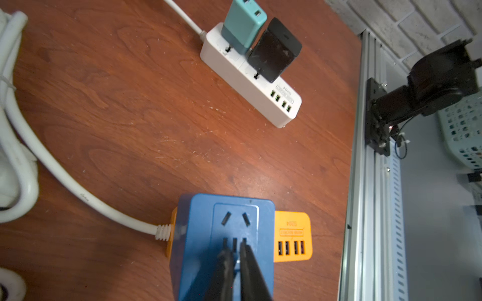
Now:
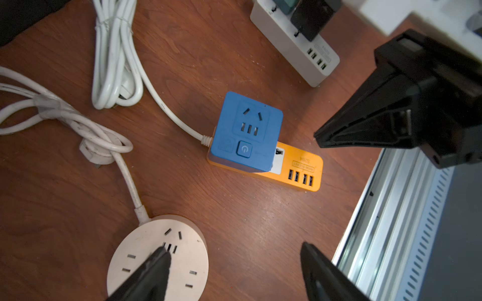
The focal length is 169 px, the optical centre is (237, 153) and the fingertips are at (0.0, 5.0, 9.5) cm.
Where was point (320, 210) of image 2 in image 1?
[313, 270]
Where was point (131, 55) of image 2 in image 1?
[11, 130]
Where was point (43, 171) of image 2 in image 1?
out of view
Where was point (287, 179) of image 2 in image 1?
[278, 256]
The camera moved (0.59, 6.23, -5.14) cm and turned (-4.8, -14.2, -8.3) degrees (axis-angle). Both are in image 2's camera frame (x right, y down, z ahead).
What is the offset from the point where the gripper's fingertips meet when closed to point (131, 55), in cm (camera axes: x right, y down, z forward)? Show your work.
Match in image 1: (11, 130)
Lens distortion: small, but non-square pixels can throw off triangulation
Depth by eye ≈ 19.6 cm
Right of the camera ≈ -12.3 cm
Down from the camera ≈ -10.8 cm
Offset = (right, down, depth) - fingertips = (-12.3, -10.8, 19.6) - (0.0, 5.0, 9.5) = (-12.3, -15.8, 10.1) cm
Between the fingers? no
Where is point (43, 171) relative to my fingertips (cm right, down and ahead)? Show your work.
Match in image 1: out of view, so can't triangulate
Depth by eye ≈ 19.3 cm
Right of the camera ≈ -22.4 cm
Down from the camera ≈ 1.9 cm
Offset = (right, down, depth) - fingertips = (-22.4, 1.9, 19.3) - (0.0, 5.0, 9.5) = (-22.4, -3.1, 9.8) cm
Between the fingers? no
